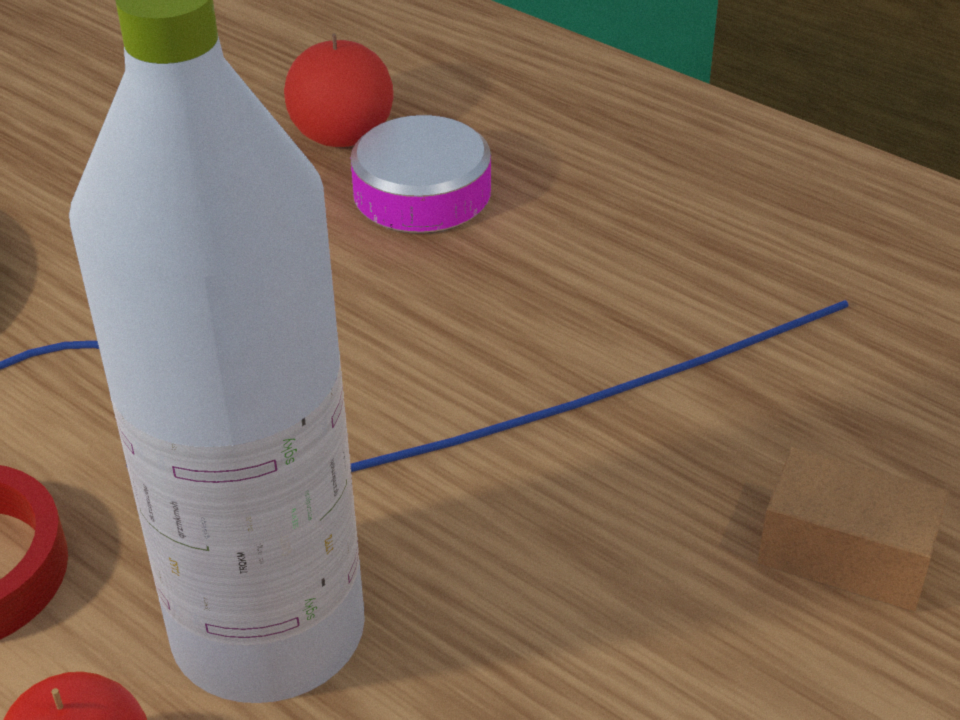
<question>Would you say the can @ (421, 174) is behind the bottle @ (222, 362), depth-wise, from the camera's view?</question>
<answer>Yes</answer>
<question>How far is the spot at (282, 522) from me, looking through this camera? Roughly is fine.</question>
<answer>571 millimetres</answer>
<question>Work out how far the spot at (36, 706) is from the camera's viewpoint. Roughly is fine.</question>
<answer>573 millimetres</answer>
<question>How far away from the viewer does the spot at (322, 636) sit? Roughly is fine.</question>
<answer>628 millimetres</answer>
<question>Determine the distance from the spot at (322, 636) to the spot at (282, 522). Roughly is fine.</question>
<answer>79 millimetres</answer>
